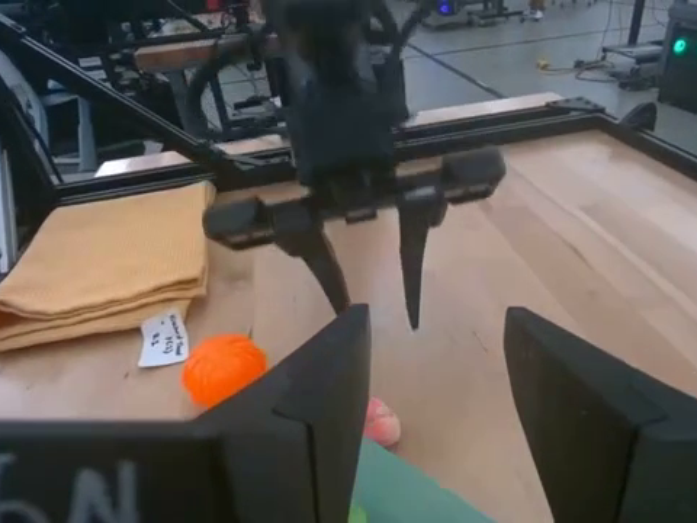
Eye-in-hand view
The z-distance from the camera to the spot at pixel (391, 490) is 8.2 in.
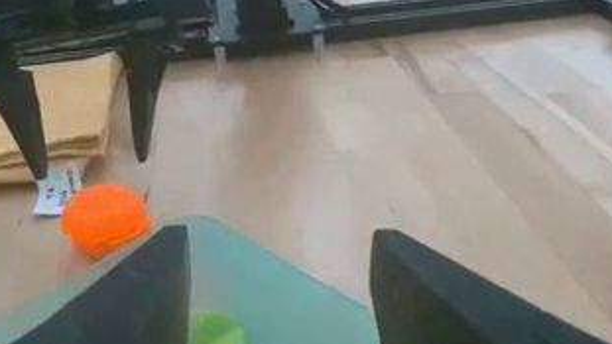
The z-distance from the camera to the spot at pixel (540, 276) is 14.4 in.
